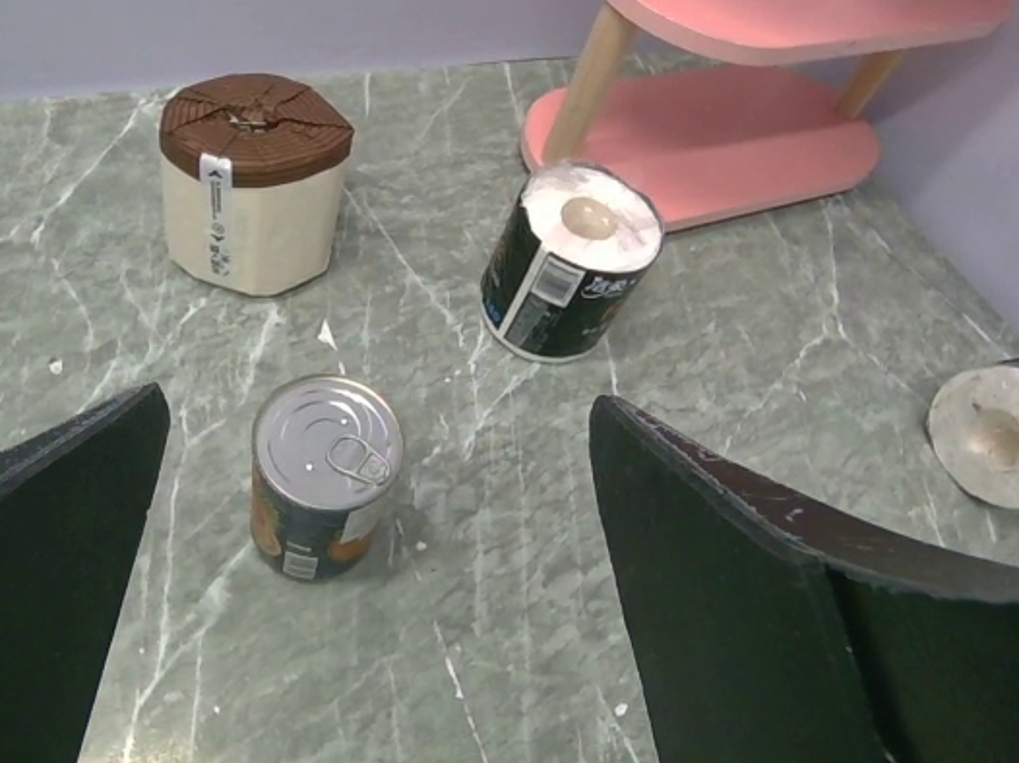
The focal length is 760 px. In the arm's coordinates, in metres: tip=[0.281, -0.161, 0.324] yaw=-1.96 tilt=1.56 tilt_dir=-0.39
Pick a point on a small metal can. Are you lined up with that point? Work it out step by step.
Small metal can: pixel (326, 436)
Where the gripper would land if lowered vertically: (279, 728)
Offset right in the picture: about 0.003 m
Offset up in the picture: about 0.108 m
Picture right, in the arm's axes = (cos(yaw), sin(yaw)) = (cos(-1.96), sin(-1.96)) = (-0.379, -0.925)
Picture up, in the arm's axes = (-sin(yaw), cos(yaw)) = (0.925, -0.379)
Move = offset right * picture right + offset up * picture up = 0.003 * (-0.379, -0.925) + 0.108 * (0.925, -0.379) = (0.099, -0.044) m
Target = tip + move = (0.281, -0.161) + (0.099, -0.044) = (0.380, -0.205) m
Length of the move = sqrt(0.099^2 + (-0.044)^2) = 0.108 m
Lined up (within 0.02 m)? 0.108 >= 0.02, so no
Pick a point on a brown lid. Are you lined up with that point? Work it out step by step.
Brown lid: pixel (272, 122)
Where the gripper would land if lowered vertically: (279, 728)
Offset right in the picture: about -0.051 m
Offset up in the picture: about 0.323 m
Picture right, in the arm's axes = (cos(yaw), sin(yaw)) = (cos(-1.96), sin(-1.96)) = (-0.379, -0.925)
Picture up, in the arm's axes = (-sin(yaw), cos(yaw)) = (0.925, -0.379)
Move = offset right * picture right + offset up * picture up = -0.051 * (-0.379, -0.925) + 0.323 * (0.925, -0.379) = (0.318, -0.075) m
Target = tip + move = (0.281, -0.161) + (0.318, -0.075) = (0.599, -0.236) m
Length of the move = sqrt(0.318^2 + (-0.075)^2) = 0.327 m
Lined up (within 0.02 m)? 0.327 >= 0.02, so no
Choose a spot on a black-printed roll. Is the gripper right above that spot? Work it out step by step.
Black-printed roll: pixel (582, 239)
Where the gripper would land if lowered vertically: (279, 728)
Offset right in the picture: about 0.155 m
Offset up in the picture: about 0.271 m
Picture right, in the arm's axes = (cos(yaw), sin(yaw)) = (cos(-1.96), sin(-1.96)) = (-0.379, -0.925)
Picture up, in the arm's axes = (-sin(yaw), cos(yaw)) = (0.925, -0.379)
Move = offset right * picture right + offset up * picture up = 0.155 * (-0.379, -0.925) + 0.271 * (0.925, -0.379) = (0.192, -0.246) m
Target = tip + move = (0.281, -0.161) + (0.192, -0.246) = (0.473, -0.407) m
Length of the move = sqrt(0.192^2 + (-0.246)^2) = 0.312 m
Lined up (within 0.02 m)? 0.312 >= 0.02, so no
